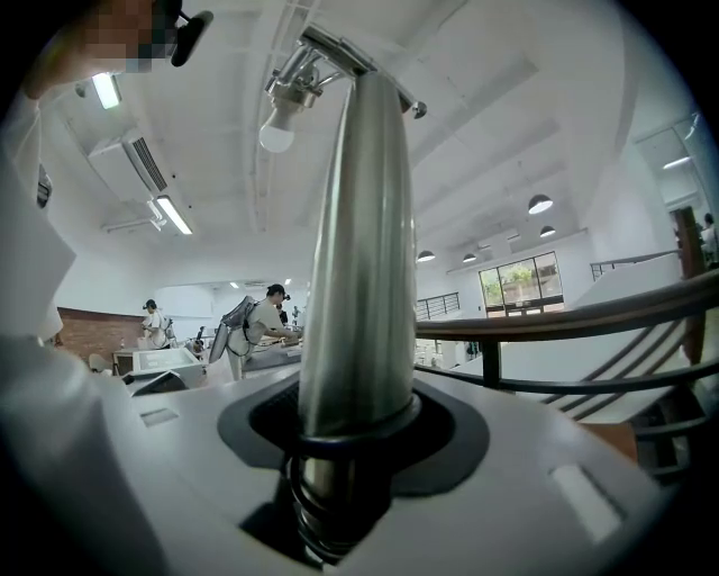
The point at (239,231): less than 20 ft from camera? Yes.
How far does the point at (287,190) lie from the point of view of this shot (feet)? Number only. 9.7
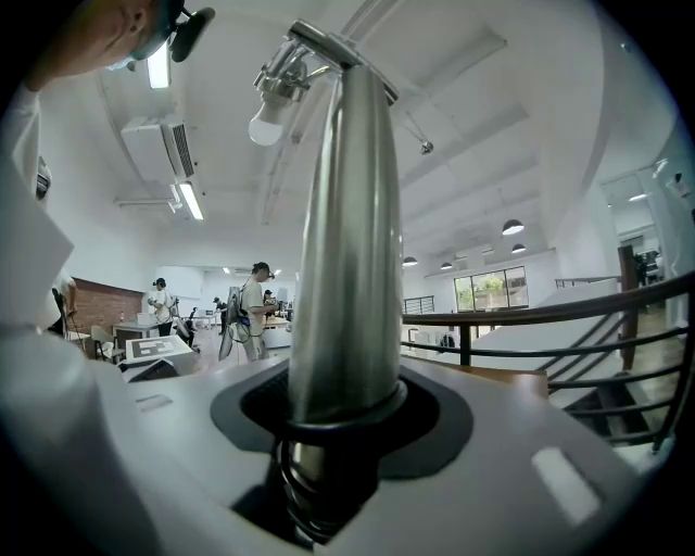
The tapered stem at (348,240): less than 0.4 ft from camera? Yes.
How far does the point at (459,181) lie from the point of view of this shot (feet)? Number only. 9.9
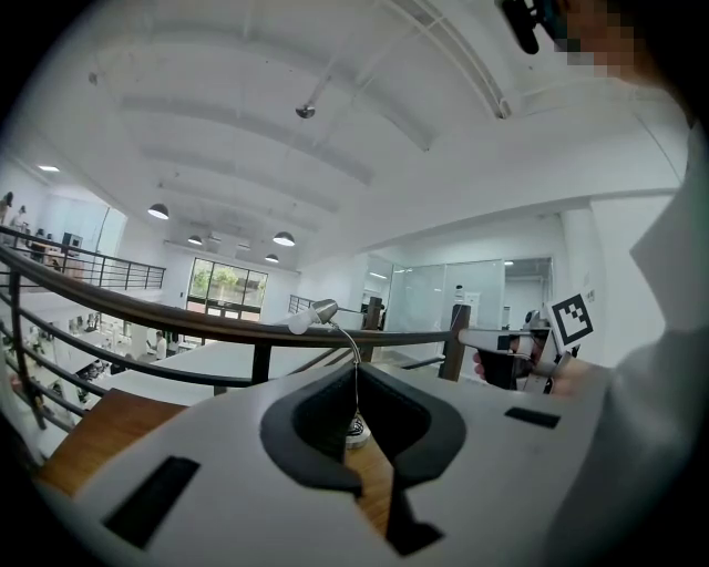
The point at (259,198): less than 5 ft from camera? No.
How far does the point at (339,160) lie from the point of view of this shot (feet)? Number only. 8.8
